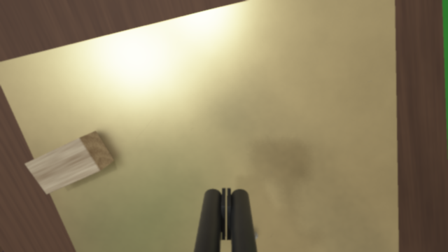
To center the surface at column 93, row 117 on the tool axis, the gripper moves 14.7 cm left and 2.2 cm up.
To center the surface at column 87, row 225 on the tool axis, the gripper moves 17.7 cm left and 11.9 cm down.
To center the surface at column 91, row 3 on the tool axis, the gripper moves 13.2 cm left and 13.3 cm up.
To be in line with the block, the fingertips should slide 16.1 cm left.
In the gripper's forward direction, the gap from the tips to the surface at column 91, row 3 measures 12.1 cm.
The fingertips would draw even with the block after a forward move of 8.9 cm.
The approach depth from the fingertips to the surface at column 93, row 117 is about 11.7 cm.
